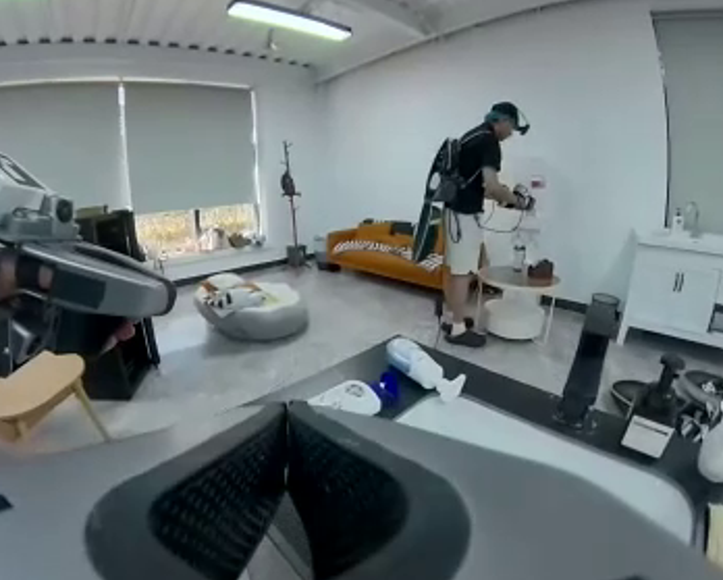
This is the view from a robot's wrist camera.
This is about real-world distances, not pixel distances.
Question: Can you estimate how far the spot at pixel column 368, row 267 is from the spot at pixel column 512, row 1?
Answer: 3.04 meters.

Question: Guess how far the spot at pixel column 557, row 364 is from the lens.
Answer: 1.99 meters.

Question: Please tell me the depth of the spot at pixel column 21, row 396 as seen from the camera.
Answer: 0.74 meters.

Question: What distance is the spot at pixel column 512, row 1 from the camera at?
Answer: 2.12 meters.

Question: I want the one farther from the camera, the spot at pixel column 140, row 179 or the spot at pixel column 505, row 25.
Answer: The spot at pixel column 140, row 179.

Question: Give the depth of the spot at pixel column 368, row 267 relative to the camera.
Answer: 3.59 meters.

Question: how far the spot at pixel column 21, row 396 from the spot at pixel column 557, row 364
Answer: 2.82 meters.

